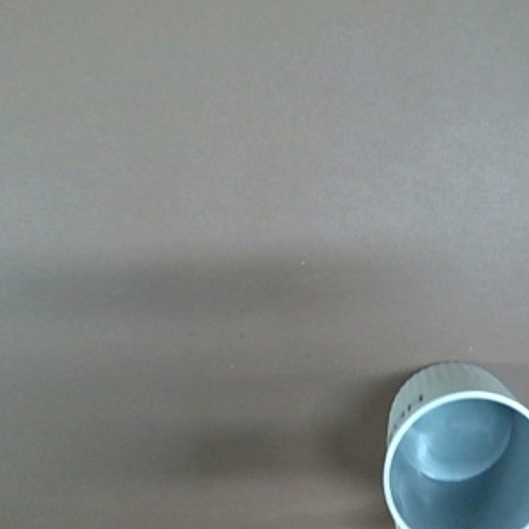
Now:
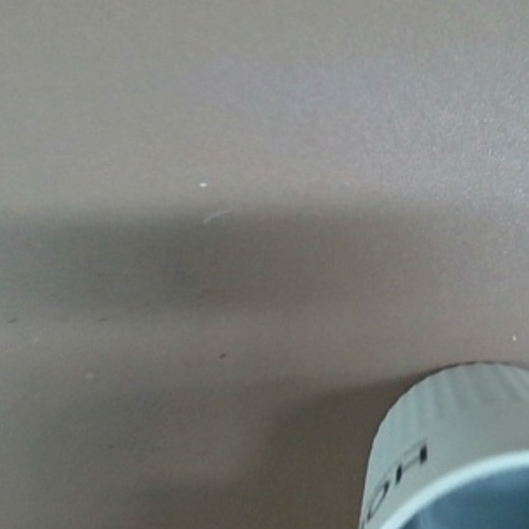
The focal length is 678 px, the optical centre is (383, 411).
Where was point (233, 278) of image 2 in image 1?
[320, 311]
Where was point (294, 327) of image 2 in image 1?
[352, 339]
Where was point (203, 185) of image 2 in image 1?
[307, 262]
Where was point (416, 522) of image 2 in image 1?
[417, 450]
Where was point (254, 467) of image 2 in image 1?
[326, 418]
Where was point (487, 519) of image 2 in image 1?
[459, 451]
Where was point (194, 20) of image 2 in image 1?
[308, 178]
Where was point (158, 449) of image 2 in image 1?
[271, 407]
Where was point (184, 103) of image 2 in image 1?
[299, 220]
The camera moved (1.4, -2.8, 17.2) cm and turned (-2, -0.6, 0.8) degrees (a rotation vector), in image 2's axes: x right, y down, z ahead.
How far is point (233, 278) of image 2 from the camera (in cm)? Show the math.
Same point in image 1: (320, 311)
Lens distortion: small
With the camera's turn undone = (320, 311) rotated by (2, 0.6, -0.8) degrees = (325, 288)
Disparity in x = 325 − 233 = 92 px
Pixels from centre = 325 − 383 = -58 px
Depth = (focal length × move right − pixels from centre × move ahead) ÷ disparity = (678 × 1.4 − (-58) × 17.2) ÷ 92 = (949.2 − (-997.6)) ÷ 92 = 1946.8 ÷ 92 = 21.2 cm
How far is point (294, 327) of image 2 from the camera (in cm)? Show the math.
Same point in image 1: (352, 339)
Lens distortion: small
With the camera's turn undone = (352, 339) rotated by (2, 0.6, -0.8) degrees = (358, 315)
Disparity in x = 358 − 294 = 64 px
Pixels from centre = 358 − 383 = -25 px
Depth = (focal length × move right − pixels from centre × move ahead) ÷ disparity = (678 × 1.4 − (-25) × 17.2) ÷ 64 = (949.2 − (-430)) ÷ 64 = 1379.2 ÷ 64 = 21.6 cm
